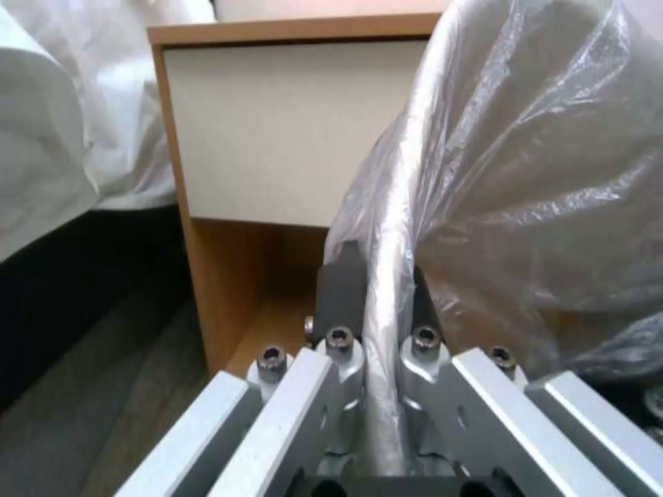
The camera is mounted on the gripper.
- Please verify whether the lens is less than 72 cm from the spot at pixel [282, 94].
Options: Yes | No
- Yes
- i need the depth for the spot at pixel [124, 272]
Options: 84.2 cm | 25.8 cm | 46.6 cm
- 46.6 cm
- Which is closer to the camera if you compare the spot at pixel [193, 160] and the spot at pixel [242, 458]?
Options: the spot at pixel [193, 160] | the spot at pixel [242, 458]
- the spot at pixel [242, 458]
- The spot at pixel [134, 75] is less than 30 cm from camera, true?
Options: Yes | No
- No
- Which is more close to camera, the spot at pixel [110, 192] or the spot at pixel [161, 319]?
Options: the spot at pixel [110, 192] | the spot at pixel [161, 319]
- the spot at pixel [110, 192]
